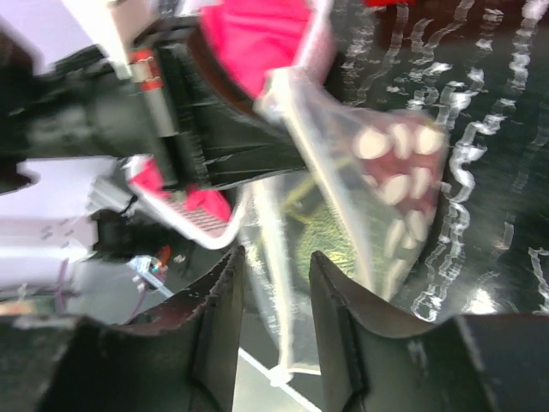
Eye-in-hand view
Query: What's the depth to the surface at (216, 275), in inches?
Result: 4.2 in.
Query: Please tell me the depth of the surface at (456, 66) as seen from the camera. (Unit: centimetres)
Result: 37.6 cm.
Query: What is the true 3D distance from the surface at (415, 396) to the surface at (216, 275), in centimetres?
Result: 7.5 cm.
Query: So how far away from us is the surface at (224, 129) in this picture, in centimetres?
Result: 21.4 cm.
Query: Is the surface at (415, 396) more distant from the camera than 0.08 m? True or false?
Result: False.
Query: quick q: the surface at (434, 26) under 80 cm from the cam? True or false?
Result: True.
